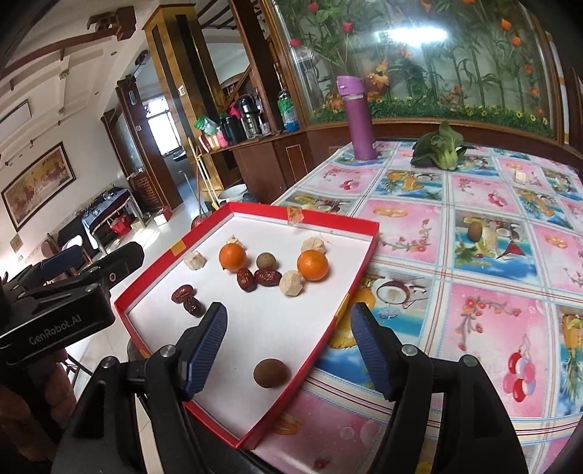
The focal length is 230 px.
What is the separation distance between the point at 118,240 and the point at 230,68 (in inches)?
174.88

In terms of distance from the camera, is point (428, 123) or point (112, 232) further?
point (112, 232)

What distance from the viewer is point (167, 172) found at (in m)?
3.188

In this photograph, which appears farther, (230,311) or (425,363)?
(230,311)

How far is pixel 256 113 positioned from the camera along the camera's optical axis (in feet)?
5.450

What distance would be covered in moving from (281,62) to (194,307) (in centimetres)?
162.2

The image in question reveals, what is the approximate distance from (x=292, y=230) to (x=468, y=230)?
0.244 m

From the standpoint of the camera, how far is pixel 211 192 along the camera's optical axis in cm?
217.0

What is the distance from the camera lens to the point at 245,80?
1634 millimetres

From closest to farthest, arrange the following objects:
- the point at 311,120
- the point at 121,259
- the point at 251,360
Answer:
the point at 121,259 → the point at 251,360 → the point at 311,120

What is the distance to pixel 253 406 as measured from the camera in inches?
5.36

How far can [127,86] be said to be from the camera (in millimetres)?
2206

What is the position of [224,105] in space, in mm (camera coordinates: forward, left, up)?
(1901, 661, 1312)

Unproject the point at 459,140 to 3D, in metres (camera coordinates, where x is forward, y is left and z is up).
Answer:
(0.352, -0.362, 0.213)

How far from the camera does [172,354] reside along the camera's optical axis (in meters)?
0.069

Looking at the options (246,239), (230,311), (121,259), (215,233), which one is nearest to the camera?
(121,259)

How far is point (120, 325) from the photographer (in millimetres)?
1325

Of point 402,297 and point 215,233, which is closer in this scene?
point 402,297

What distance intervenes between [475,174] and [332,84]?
122.6 centimetres

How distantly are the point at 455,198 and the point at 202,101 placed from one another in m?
2.179

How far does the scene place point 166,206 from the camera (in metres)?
3.167

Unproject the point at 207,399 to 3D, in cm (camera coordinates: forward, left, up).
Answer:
(14.4, 7.1, -13.6)

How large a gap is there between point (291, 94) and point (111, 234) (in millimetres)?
3814
